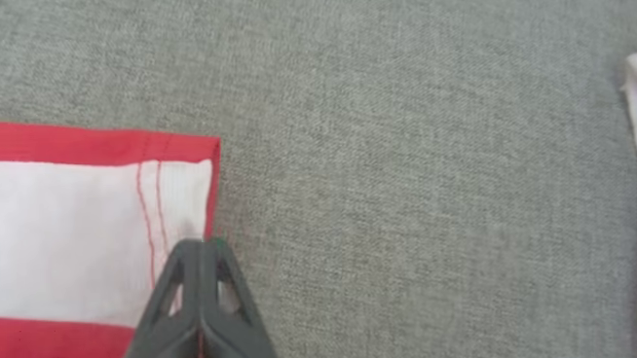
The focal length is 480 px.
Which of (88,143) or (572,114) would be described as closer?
(88,143)

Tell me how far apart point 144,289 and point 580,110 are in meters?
0.149

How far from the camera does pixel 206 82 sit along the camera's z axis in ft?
0.461

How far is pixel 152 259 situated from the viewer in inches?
4.47

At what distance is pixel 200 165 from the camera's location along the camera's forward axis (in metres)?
0.124

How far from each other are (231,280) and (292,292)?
4.1cm

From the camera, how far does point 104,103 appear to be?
0.425 ft

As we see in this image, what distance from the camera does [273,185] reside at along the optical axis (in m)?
0.136

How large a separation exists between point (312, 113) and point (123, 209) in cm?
6.2

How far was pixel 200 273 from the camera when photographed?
0.087 meters

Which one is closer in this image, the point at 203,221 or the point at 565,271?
the point at 203,221

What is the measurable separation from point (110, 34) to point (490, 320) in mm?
137

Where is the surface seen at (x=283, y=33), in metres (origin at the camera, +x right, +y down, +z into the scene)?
(-0.011, -0.045, 0.154)

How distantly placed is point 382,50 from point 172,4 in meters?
0.066

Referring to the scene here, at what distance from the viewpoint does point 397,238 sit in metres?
0.141

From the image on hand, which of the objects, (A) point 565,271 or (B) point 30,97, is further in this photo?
(A) point 565,271

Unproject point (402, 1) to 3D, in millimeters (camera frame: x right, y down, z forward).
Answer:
(26, -57, 171)

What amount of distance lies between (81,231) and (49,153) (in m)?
0.024

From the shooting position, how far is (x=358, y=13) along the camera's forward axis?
164 mm

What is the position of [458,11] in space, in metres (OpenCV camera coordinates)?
(0.044, -0.054, 0.176)

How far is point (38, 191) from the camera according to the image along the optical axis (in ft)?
0.372
